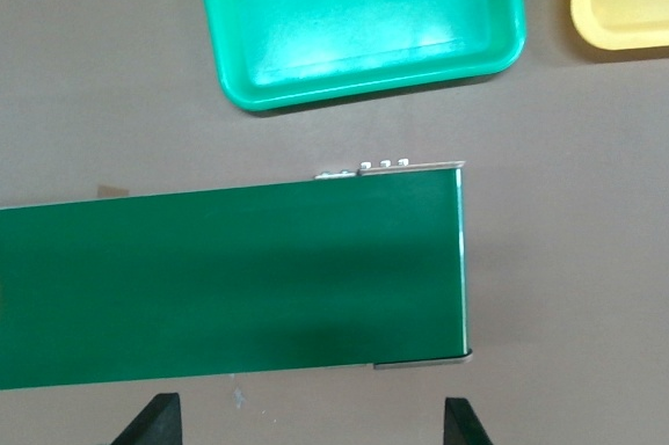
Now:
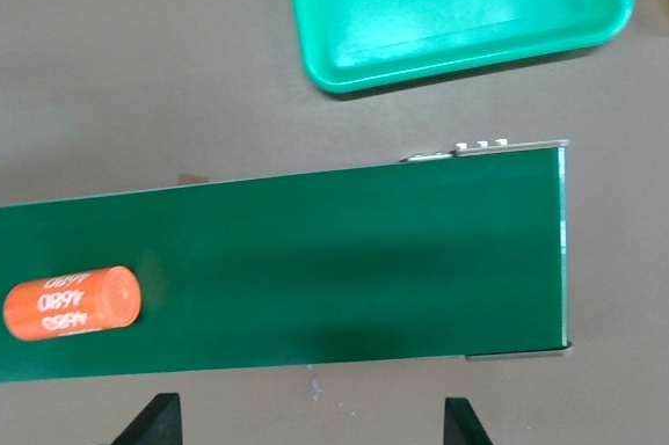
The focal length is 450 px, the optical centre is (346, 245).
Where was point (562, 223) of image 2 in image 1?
[461, 238]
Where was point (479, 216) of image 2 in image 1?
[383, 231]
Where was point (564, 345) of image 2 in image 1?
[464, 353]
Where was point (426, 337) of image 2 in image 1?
[335, 347]
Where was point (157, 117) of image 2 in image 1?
[75, 129]
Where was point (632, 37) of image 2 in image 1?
[529, 66]
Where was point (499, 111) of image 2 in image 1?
[409, 131]
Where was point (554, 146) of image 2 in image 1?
[451, 167]
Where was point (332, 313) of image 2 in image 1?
[244, 325]
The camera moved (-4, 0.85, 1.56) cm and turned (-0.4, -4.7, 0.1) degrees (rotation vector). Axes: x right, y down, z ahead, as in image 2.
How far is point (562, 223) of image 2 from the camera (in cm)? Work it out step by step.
In image 1: (461, 238)
Lens distortion: small
Without the rotation = (461, 238) rotated by (0.4, 4.7, -0.1) degrees = (501, 234)
Shift in x = 501 − 562 = -61 px
Pixels from centre = 501 − 346 = 155 px
Depth = (focal length × move right − pixels from centre × move ahead) ÷ shift = (450 × (-4) − 155 × 1.56) ÷ (-61) = (-1800 − 241.8) ÷ (-61) = -2041.8 ÷ (-61) = 33.5 cm
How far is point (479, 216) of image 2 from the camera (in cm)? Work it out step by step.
In image 1: (383, 231)
Lens distortion: small
Without the rotation = (383, 231) rotated by (0.4, 4.7, -0.1) degrees = (420, 228)
Shift in x = 420 − 479 = -59 px
Pixels from centre = 420 − 346 = 74 px
Depth = (focal length × move right − pixels from centre × move ahead) ÷ shift = (450 × (-4) − 74 × 1.56) ÷ (-59) = (-1800 − 115.44) ÷ (-59) = -1915.44 ÷ (-59) = 32.5 cm
